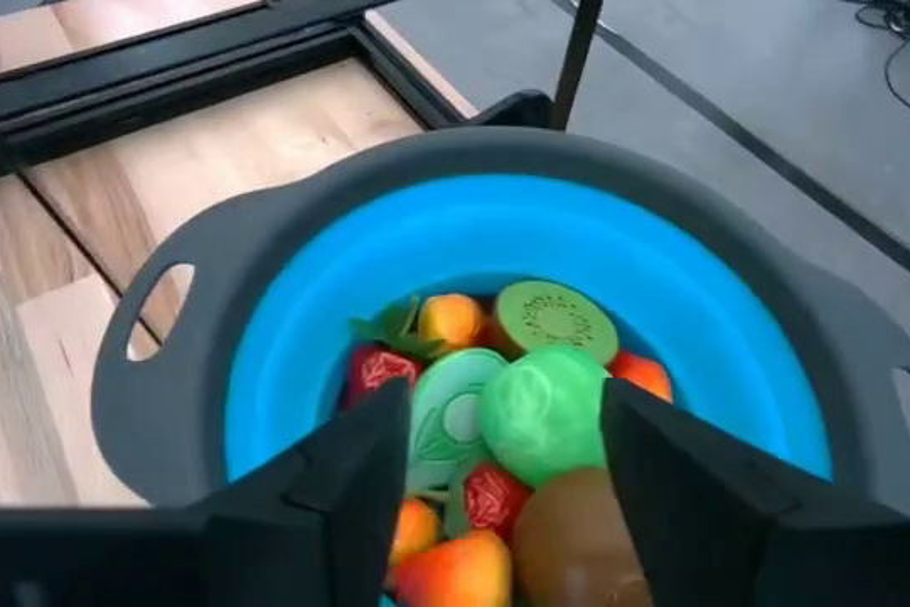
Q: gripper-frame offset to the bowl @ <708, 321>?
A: right: 3.2 in; down: 0.8 in; forward: 3.6 in
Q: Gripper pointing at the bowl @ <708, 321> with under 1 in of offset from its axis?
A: no
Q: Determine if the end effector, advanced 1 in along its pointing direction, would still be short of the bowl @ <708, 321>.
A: yes
